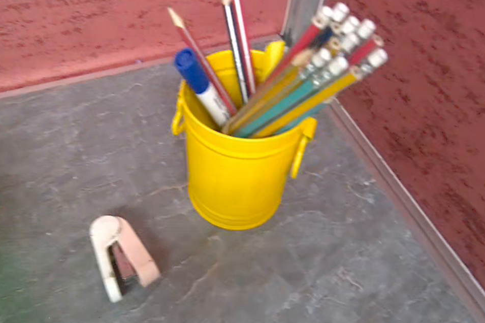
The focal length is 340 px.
### Which direction, right or left, would a robot push the yellow pencil bucket at x=238, y=169 to get it to the small stapler?
left

### Based on the image, is the small stapler more than 0.09m across? Yes or no?
no

### If someone slid the small stapler over to the yellow pencil bucket at x=238, y=169, would it travel up or down in the frame?
up

